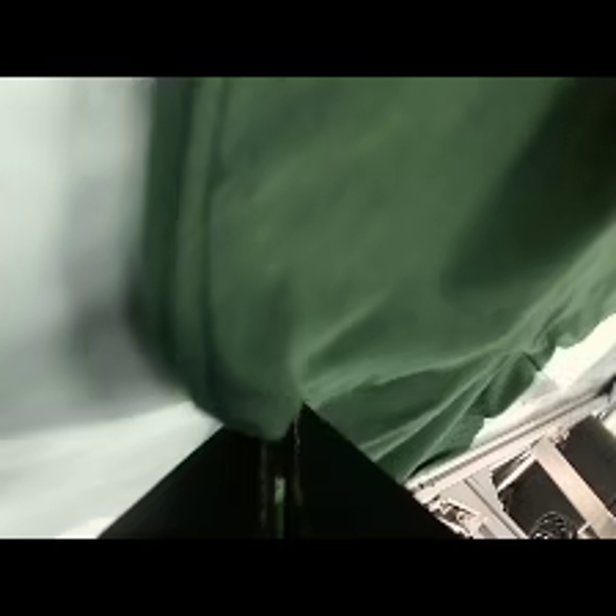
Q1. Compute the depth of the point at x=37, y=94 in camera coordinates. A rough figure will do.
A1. 0.08 metres

